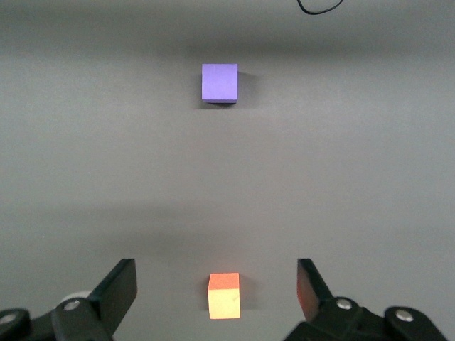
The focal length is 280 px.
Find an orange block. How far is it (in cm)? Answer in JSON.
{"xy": [223, 290], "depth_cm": 53.2}
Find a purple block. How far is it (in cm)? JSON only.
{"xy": [218, 76], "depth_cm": 46.6}
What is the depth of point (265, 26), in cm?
50.6
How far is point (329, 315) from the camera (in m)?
0.100
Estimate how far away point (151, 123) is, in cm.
53.3
